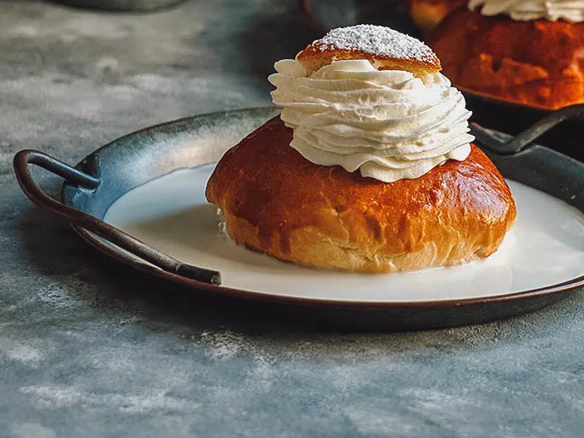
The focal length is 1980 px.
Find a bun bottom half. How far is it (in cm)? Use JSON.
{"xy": [359, 210], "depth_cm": 60.5}
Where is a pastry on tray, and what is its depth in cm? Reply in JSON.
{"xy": [365, 163], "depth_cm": 61.3}
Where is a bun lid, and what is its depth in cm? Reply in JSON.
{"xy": [370, 49], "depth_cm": 62.3}
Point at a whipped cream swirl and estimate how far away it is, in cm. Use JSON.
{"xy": [373, 118], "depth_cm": 61.5}
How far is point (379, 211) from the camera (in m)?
0.606
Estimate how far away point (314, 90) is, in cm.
62.5
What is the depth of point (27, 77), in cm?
79.6
